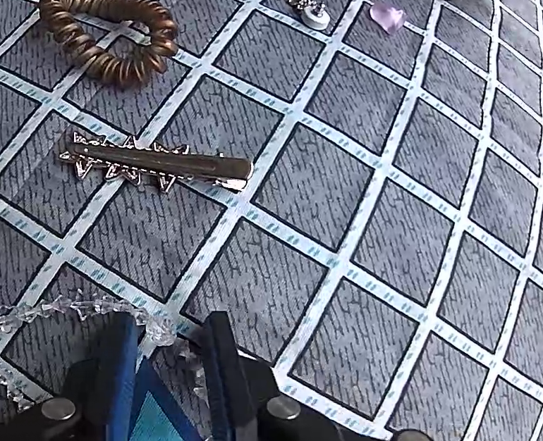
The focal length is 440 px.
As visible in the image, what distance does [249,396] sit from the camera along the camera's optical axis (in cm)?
8.5

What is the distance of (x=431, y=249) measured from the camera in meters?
0.155

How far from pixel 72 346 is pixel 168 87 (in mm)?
98

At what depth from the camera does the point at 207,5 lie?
16.9 centimetres

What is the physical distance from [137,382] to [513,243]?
0.511 ft

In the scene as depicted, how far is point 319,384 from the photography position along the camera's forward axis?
0.429 feet

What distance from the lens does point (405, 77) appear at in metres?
0.178

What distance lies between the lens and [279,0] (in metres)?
0.181

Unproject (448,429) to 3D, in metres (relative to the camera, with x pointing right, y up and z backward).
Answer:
(0.068, -0.073, -0.135)

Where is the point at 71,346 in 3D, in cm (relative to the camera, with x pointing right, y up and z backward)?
(-5.9, -3.9, -11.7)

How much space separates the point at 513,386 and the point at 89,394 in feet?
0.513

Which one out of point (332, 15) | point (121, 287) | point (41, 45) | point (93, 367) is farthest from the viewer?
point (332, 15)

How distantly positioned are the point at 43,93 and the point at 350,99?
4.69 inches

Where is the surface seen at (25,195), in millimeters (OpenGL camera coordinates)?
(-81, 9, -128)

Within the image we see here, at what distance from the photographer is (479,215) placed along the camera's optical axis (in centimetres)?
16.7

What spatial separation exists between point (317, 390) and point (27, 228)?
10.7cm

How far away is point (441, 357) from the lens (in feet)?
0.471

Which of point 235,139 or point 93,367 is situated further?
point 235,139

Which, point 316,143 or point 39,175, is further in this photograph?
point 316,143

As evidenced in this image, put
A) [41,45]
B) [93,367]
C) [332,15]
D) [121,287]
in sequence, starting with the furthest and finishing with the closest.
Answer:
[332,15] > [41,45] > [121,287] > [93,367]

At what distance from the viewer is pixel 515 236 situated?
167 mm

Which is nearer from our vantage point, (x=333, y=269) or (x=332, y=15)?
(x=333, y=269)

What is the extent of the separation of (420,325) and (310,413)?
80 mm
